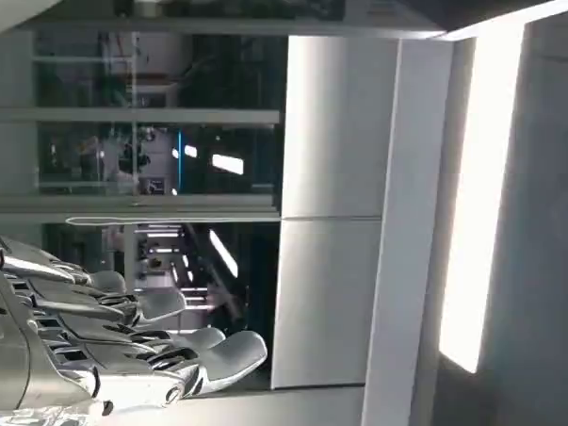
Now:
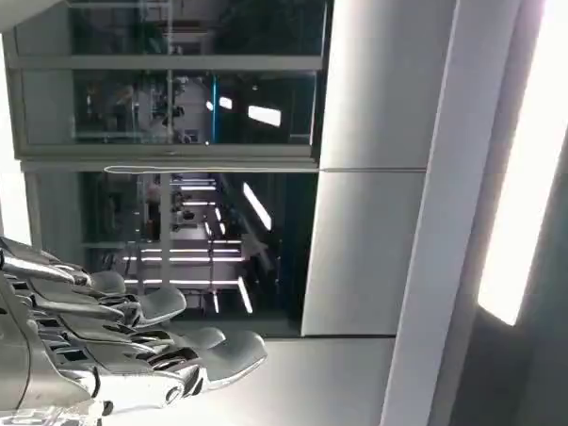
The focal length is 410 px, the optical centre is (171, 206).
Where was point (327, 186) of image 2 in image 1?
[289, 234]
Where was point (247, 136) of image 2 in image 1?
[211, 185]
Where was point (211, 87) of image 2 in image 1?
[176, 137]
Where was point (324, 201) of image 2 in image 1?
[287, 248]
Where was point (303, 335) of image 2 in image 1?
[273, 387]
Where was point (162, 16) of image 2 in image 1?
[127, 69]
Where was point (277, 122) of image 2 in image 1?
[240, 171]
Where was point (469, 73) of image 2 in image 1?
[415, 126]
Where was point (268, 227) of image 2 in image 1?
[235, 274]
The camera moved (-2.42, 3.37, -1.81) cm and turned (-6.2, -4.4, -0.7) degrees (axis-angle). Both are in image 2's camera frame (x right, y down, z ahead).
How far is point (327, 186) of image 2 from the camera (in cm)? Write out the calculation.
In image 1: (289, 234)
Lens distortion: small
Without the rotation = (289, 234) rotated by (6.2, 4.4, 0.7) degrees = (324, 191)
Disparity in y = 191 - 186 = 5 px, too small to triangulate
Estimated depth ≈ 249.8 cm
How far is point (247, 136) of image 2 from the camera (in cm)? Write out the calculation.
In image 1: (211, 185)
Lens distortion: small
Without the rotation = (211, 185) rotated by (6.2, 4.4, 0.7) degrees = (244, 140)
Disparity in y = 140 - 136 = 4 px, too small to triangulate
Estimated depth ≈ 276.3 cm
